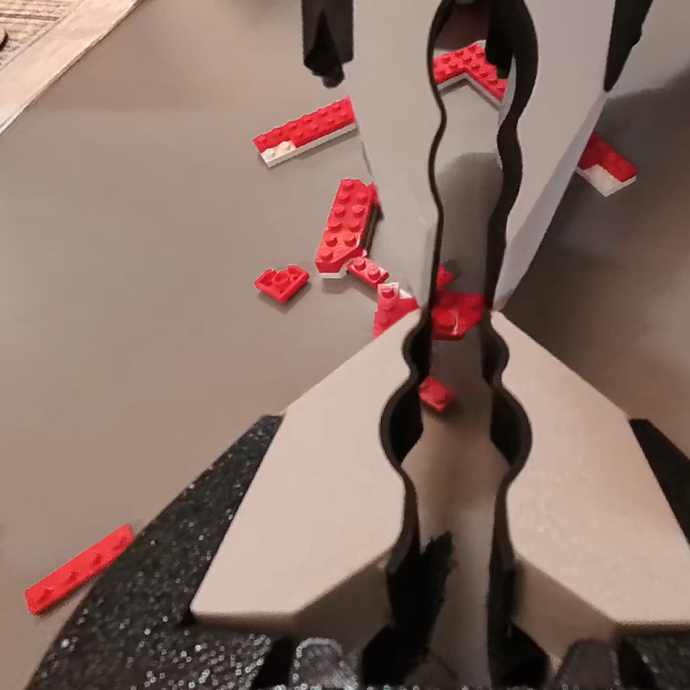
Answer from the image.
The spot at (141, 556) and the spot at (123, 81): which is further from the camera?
spot at (123, 81)
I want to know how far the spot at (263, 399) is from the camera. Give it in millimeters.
198
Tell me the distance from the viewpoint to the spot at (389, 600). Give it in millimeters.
70
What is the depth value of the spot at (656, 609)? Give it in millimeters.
56
